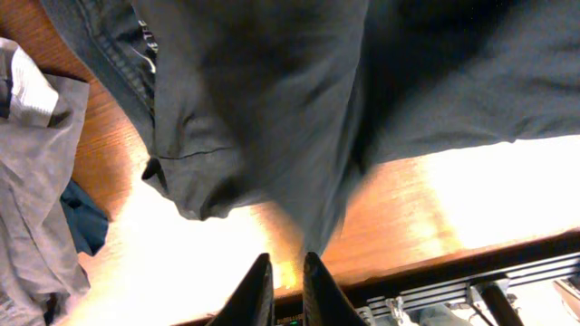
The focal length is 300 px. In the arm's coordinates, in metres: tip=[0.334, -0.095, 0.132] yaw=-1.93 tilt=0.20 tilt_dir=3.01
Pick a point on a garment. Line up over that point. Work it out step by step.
Garment: at (43, 279)
Going straight down, the gripper lands at: (282, 101)
Error right in the picture ≈ -0.180 m
Error up in the picture ≈ -0.118 m
Picture right, in the arm's axes = (cos(yaw), sin(yaw)) = (cos(-1.93), sin(-1.93)) = (-0.352, -0.936)
Picture up, in the arm's axes = (-sin(yaw), cos(yaw)) = (0.936, -0.352)
Move = error right × picture right + error up × picture up = -0.180 × (-0.352, -0.936) + (-0.118) × (0.936, -0.352) = (-0.047, 0.210) m
Goal = tip + move = (0.334, -0.095) + (-0.047, 0.210) = (0.287, 0.115) m
Length of the move = √((-0.047)² + 0.210²) = 0.215 m
Already lined up (within 0.02 m)? 0.215 ≥ 0.02, so no
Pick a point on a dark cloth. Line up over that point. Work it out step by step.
Dark cloth: at (87, 221)
Going straight down, the gripper lands at: (282, 101)
Error right in the picture ≈ -0.174 m
Error up in the picture ≈ -0.114 m
Picture right, in the arm's axes = (cos(yaw), sin(yaw)) = (cos(-1.93), sin(-1.93)) = (-0.352, -0.936)
Picture up, in the arm's axes = (-sin(yaw), cos(yaw)) = (0.936, -0.352)
Move = error right × picture right + error up × picture up = -0.174 × (-0.352, -0.936) + (-0.114) × (0.936, -0.352) = (-0.045, 0.203) m
Goal = tip + move = (0.334, -0.095) + (-0.045, 0.203) = (0.289, 0.108) m
Length of the move = √((-0.045)² + 0.203²) = 0.208 m
Already lined up (within 0.02 m)? 0.208 ≥ 0.02, so no
